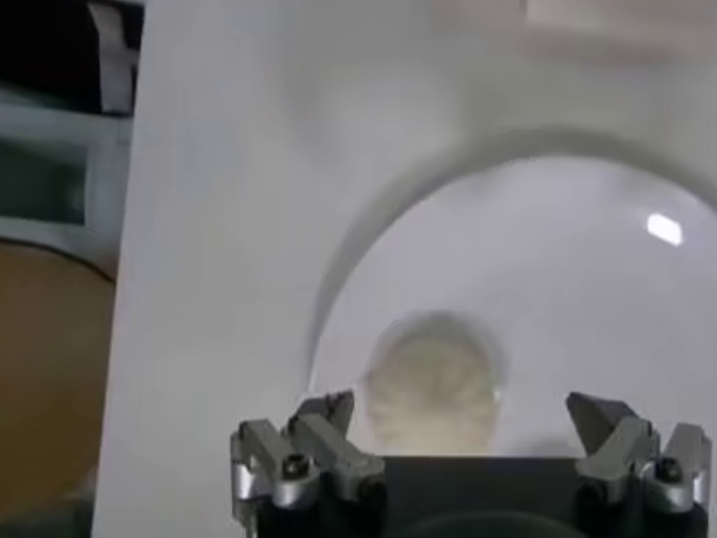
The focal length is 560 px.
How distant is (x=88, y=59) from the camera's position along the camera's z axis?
780 mm

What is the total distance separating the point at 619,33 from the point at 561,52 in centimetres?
4.2

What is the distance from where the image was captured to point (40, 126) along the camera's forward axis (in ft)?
2.850

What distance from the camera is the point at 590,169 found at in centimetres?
34.9

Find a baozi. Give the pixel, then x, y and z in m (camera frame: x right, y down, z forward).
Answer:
(432, 385), at (0.048, 0.075, 0.360)

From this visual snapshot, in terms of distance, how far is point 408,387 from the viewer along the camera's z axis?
1.183ft

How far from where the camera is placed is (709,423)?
0.346 m

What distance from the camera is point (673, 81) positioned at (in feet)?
1.141

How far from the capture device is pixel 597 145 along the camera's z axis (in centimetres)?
35.2

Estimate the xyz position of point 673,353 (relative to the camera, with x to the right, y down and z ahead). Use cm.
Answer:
(20.8, 5.6, 34.7)

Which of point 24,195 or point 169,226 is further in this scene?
point 24,195

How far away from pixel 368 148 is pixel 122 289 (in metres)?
0.181

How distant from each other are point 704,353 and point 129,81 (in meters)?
0.784

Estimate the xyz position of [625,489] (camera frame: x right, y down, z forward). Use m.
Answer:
(0.070, 0.058, 0.139)

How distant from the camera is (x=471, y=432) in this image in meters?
0.359

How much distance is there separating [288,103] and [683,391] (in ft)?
1.050

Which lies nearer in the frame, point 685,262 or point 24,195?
point 685,262
